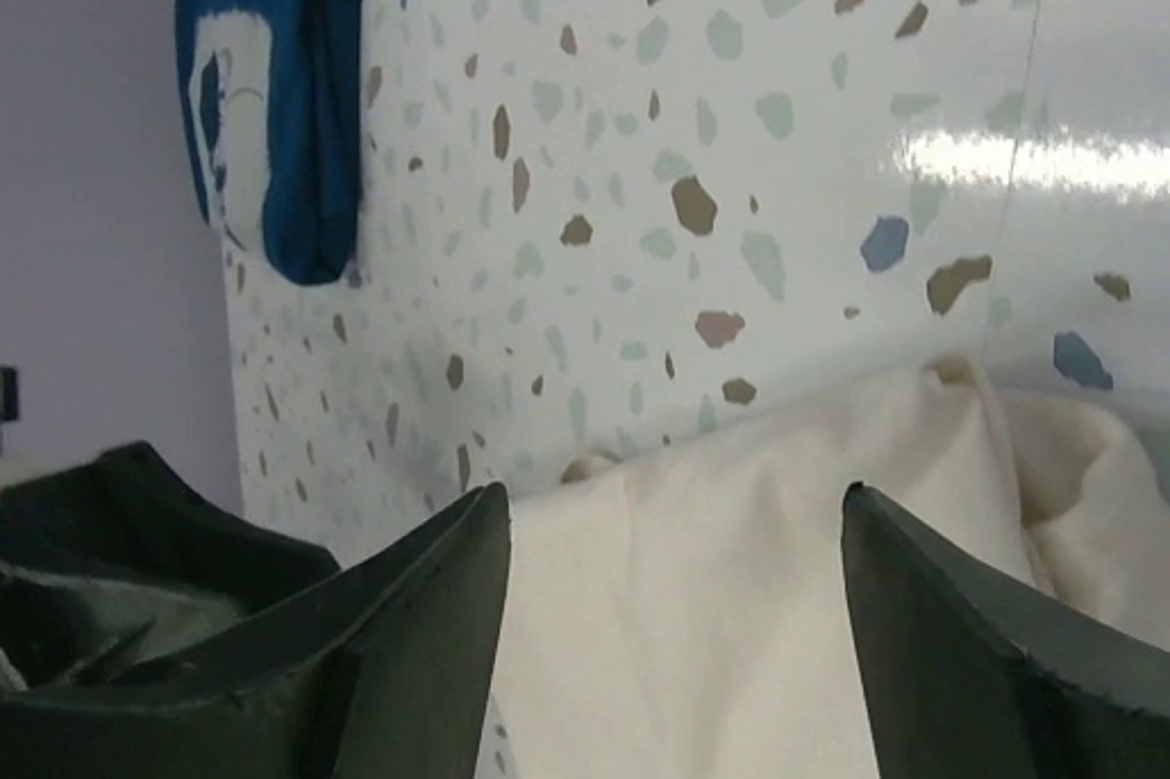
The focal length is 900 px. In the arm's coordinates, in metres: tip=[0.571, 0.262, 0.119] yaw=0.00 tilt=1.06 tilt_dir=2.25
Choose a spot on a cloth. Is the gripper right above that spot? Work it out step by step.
Cloth: pixel (675, 684)
Where the gripper would land: (897, 454)
Offset right in the image ≈ -0.085 m
Offset up in the image ≈ -0.085 m
Image right, in the arm's axes = (cos(yaw), sin(yaw)) = (cos(0.00), sin(0.00)) = (1.000, 0.000)
Image up, in the arm's axes = (-sin(yaw), cos(yaw)) = (0.000, 1.000)
Move = offset right · image right + offset up · image up = -0.085 · (1.000, 0.000) + (-0.085) · (0.000, 1.000) = (-0.085, -0.085) m
Goal = tip + move = (0.571, 0.262) + (-0.085, -0.085) = (0.486, 0.177) m
Length of the move = √((-0.085)² + (-0.085)²) = 0.120 m
Lined up (within 0.02 m)? 0.120 ≥ 0.02, so no
